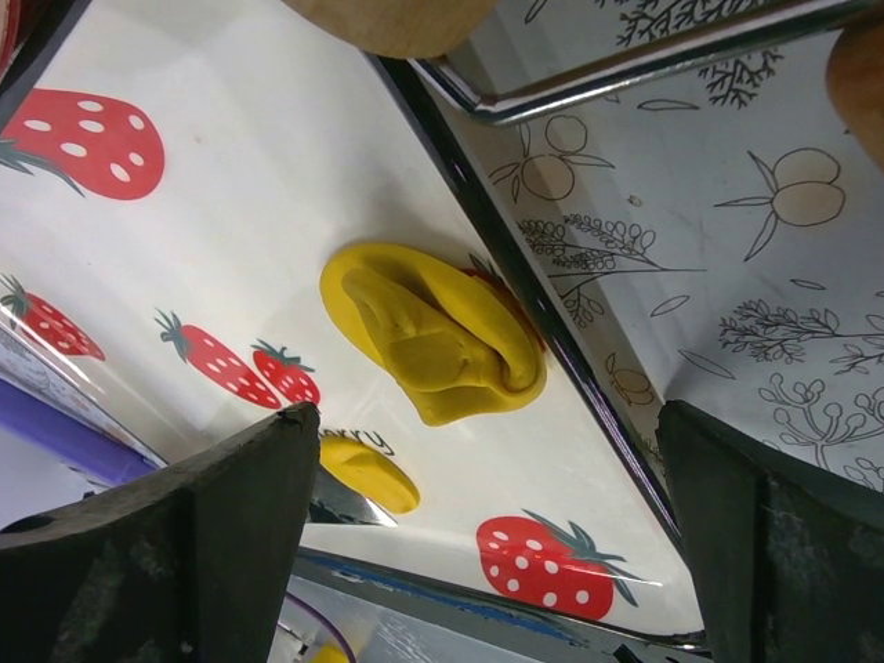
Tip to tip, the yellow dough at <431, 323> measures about 57 mm.
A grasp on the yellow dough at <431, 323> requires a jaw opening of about 32 mm.
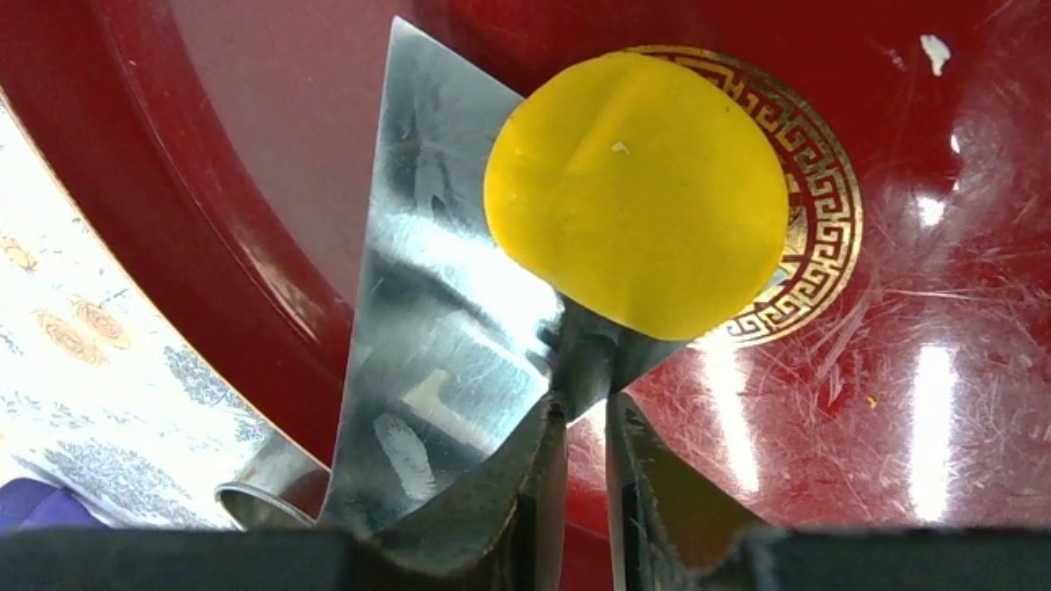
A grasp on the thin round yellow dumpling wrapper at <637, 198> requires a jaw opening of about 50 mm.
